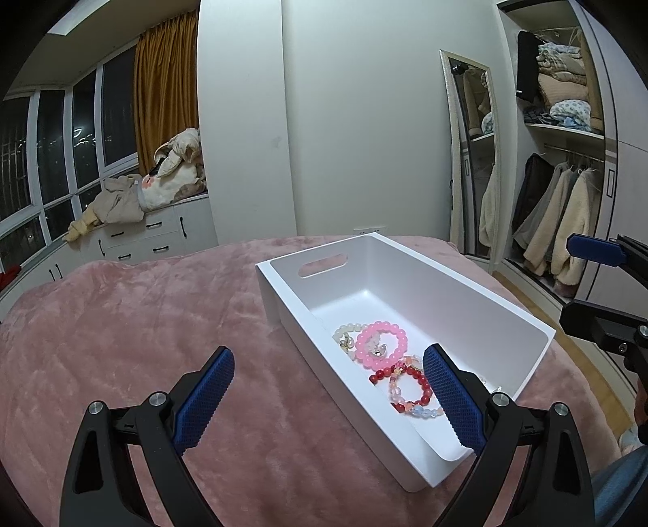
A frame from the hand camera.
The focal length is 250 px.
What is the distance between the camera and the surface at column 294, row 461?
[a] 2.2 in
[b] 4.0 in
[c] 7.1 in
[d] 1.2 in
[c]
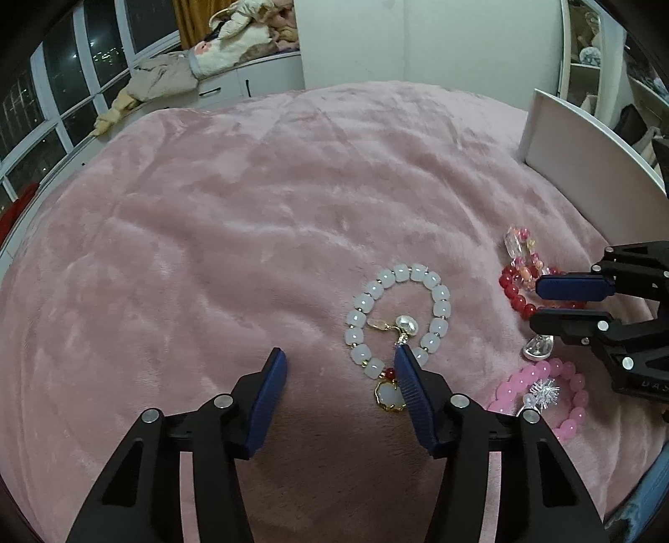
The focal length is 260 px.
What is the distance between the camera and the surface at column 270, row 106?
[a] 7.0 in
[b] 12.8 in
[b]
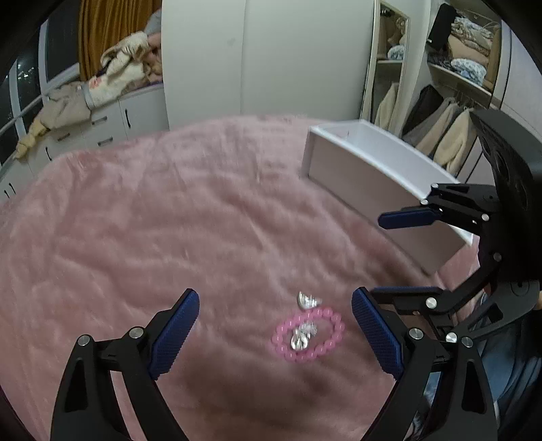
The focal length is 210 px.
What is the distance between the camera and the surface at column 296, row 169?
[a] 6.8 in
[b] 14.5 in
[b]
